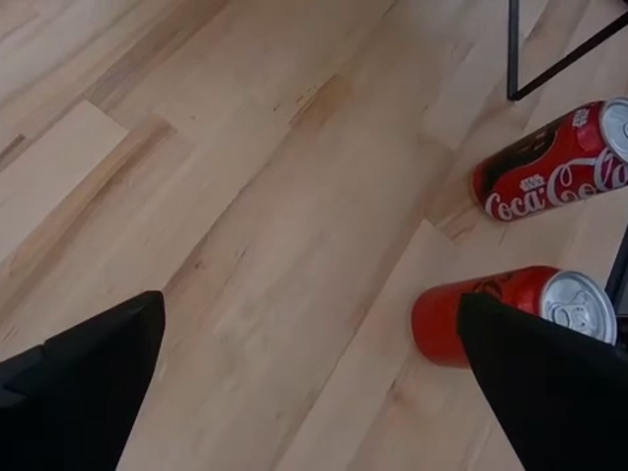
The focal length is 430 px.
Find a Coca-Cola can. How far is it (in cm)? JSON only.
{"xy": [585, 156], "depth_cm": 28.8}
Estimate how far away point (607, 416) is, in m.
0.07
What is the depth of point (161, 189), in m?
0.32
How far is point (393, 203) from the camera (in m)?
0.37
